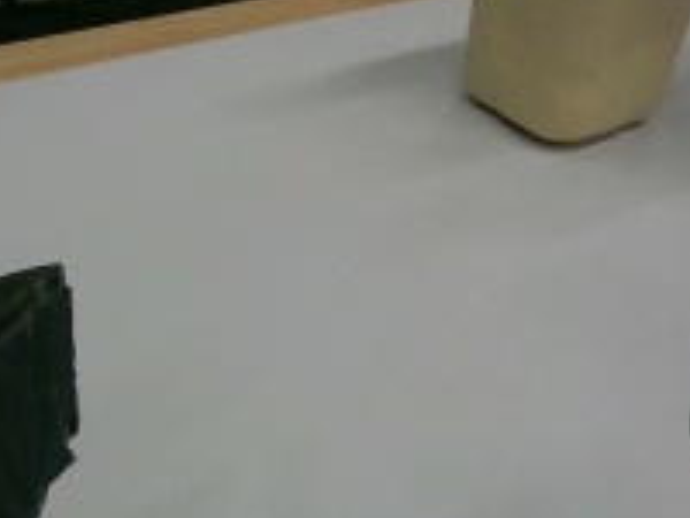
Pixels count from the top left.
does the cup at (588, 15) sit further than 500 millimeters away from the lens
no
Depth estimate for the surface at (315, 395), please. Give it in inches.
approximately 9.5 inches
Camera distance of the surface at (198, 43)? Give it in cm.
approximately 44.8 centimeters
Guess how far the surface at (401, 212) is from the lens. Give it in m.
approximately 0.324 meters
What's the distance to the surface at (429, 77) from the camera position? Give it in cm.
approximately 42.9 centimeters
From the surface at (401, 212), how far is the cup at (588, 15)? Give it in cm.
approximately 11.7 centimeters
